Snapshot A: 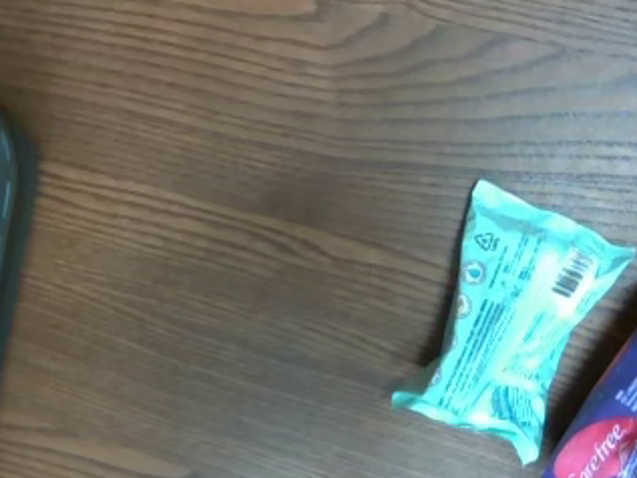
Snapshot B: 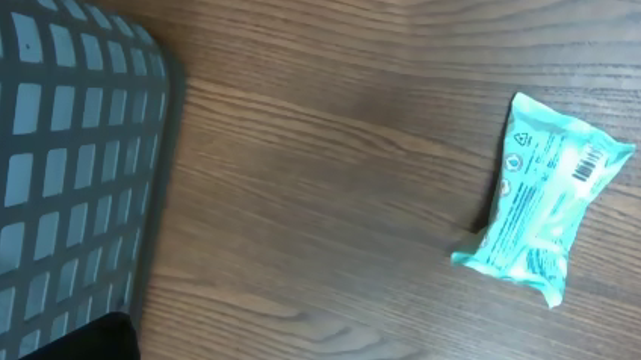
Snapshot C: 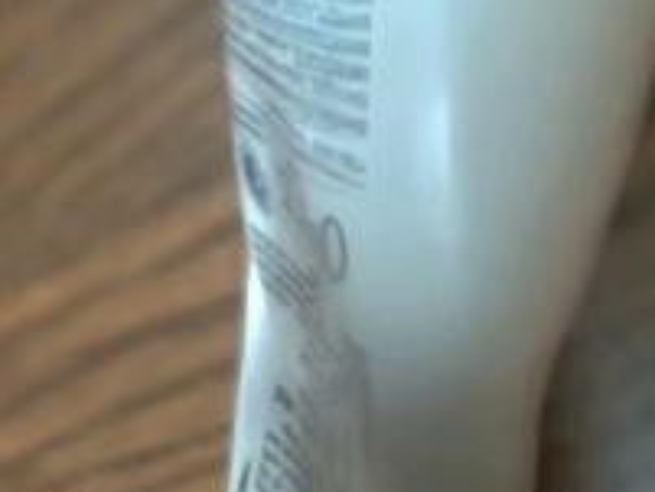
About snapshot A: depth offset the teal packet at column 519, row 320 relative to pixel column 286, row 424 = -2 in
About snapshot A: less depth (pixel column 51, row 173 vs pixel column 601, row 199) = pixel column 601, row 199
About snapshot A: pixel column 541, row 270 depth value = 13 in
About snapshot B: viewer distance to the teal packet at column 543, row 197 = 12 in
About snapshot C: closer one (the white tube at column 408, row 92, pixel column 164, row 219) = the white tube at column 408, row 92
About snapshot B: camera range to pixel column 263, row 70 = 15 in
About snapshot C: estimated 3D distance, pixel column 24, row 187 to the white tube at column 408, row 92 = 3 in
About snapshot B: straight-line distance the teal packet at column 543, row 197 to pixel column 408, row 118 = 4 in
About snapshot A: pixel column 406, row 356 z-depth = 14 in
